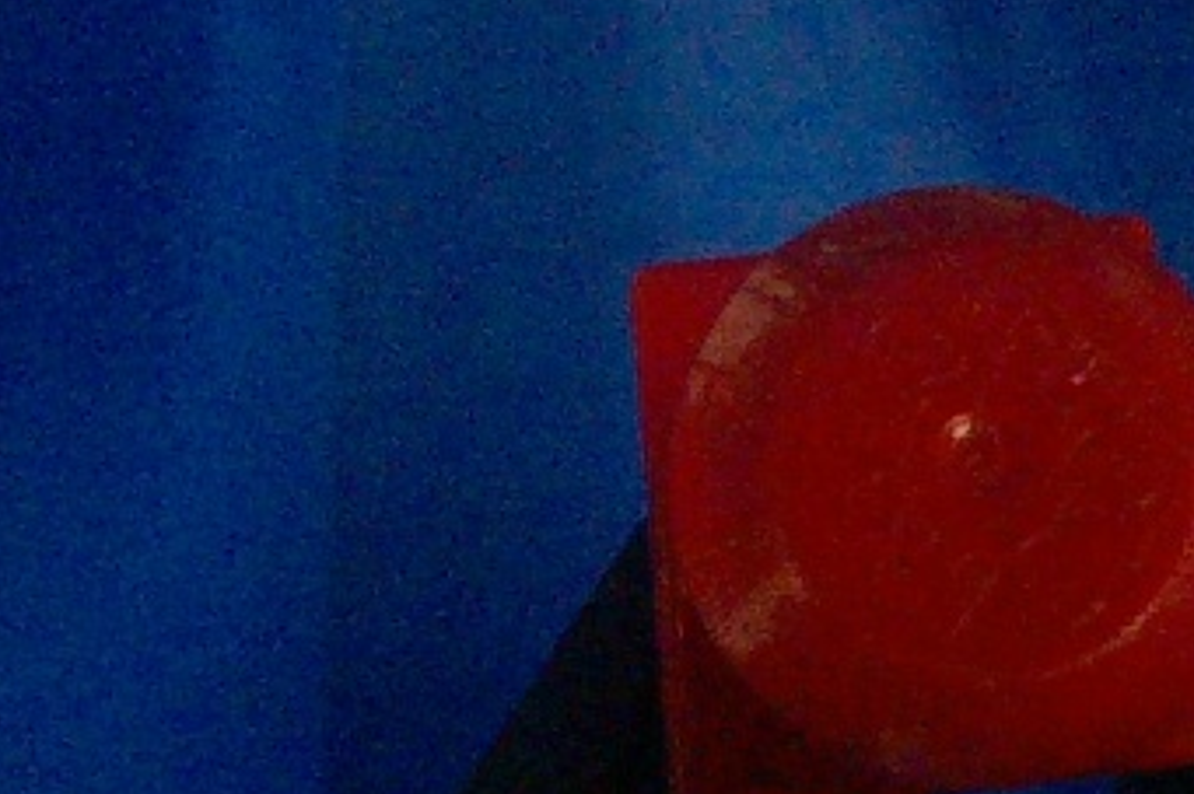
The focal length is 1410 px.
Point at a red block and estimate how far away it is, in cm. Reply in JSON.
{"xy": [964, 477], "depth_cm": 6.8}
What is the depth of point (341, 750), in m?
0.264
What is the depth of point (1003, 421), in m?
0.070
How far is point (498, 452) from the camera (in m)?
0.296
